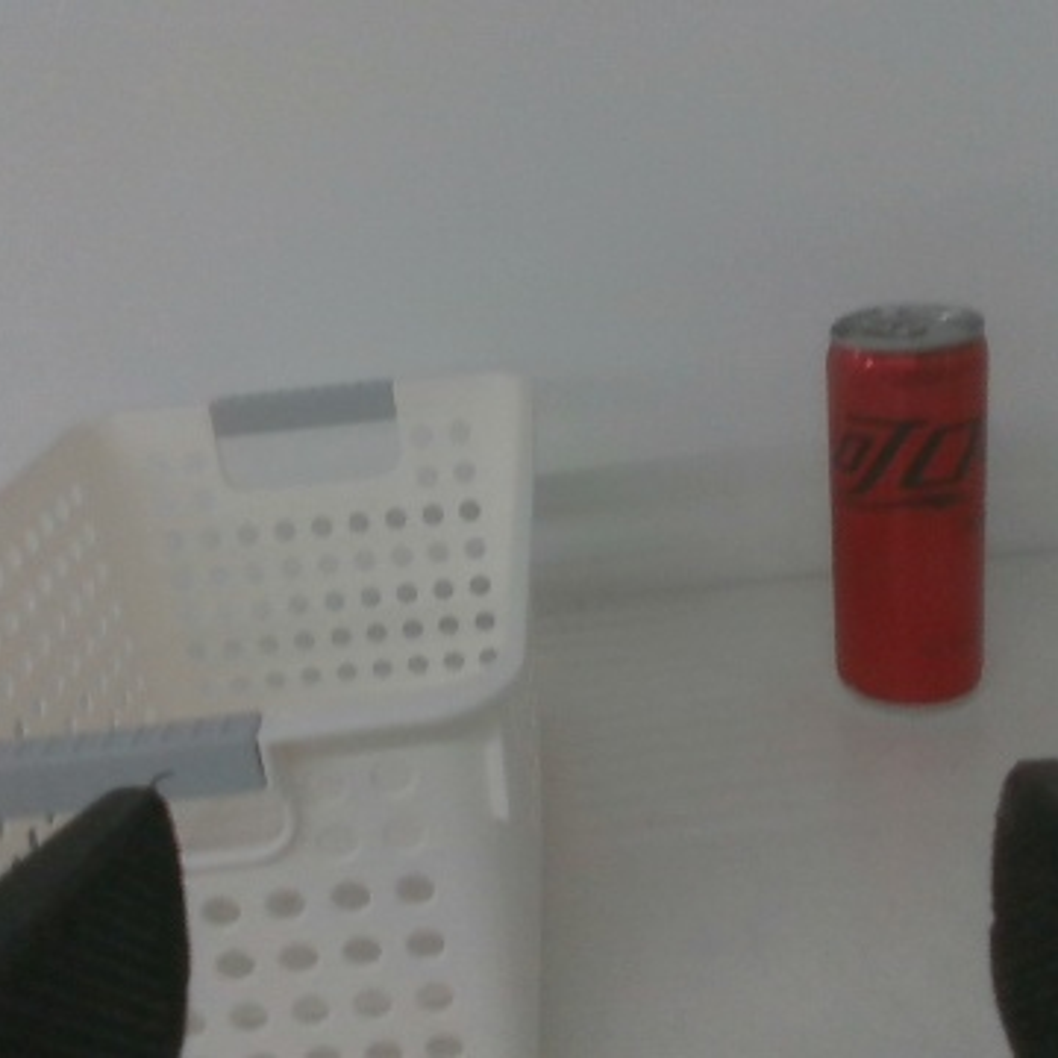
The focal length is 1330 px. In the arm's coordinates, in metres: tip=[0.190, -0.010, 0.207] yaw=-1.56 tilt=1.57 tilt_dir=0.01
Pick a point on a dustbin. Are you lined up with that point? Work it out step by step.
Dustbin: pixel (345, 592)
Where the gripper would land if it went straight down: below the image
Offset right in the image ≈ -0.099 m
Offset up in the image ≈ 0.398 m
Image right, in the arm's axes = (cos(yaw), sin(yaw)) = (cos(-1.56), sin(-1.56)) = (0.011, -1.000)
Image up, in the arm's axes = (-sin(yaw), cos(yaw)) = (1.000, 0.011)
Move = offset right × image right + offset up × image up = -0.099 × (0.011, -1.000) + 0.398 × (1.000, 0.011) = (0.397, 0.103) m
Goal = tip + move = (0.190, -0.010) + (0.397, 0.103) = (0.587, 0.093) m
Distance to move = √(0.397² + 0.103²) = 0.410 m
Lined up (within 0.02 m)? 0.410 ≥ 0.02, so no
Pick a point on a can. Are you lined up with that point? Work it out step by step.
Can: pixel (906, 501)
Where the gripper would land if it went straight down: below the image
Offset right in the image ≈ 0.114 m
Offset up in the image ≈ 0.335 m
Image right, in the arm's axes = (cos(yaw), sin(yaw)) = (cos(-1.56), sin(-1.56)) = (0.011, -1.000)
Image up, in the arm's axes = (-sin(yaw), cos(yaw)) = (1.000, 0.011)
Move = offset right × image right + offset up × image up = 0.114 × (0.011, -1.000) + 0.335 × (1.000, 0.011) = (0.336, -0.110) m
Goal = tip + move = (0.190, -0.010) + (0.336, -0.110) = (0.526, -0.120) m
Distance to move = √(0.336² + (-0.110)²) = 0.354 m
Lined up (within 0.02 m)? 0.354 ≥ 0.02, so no
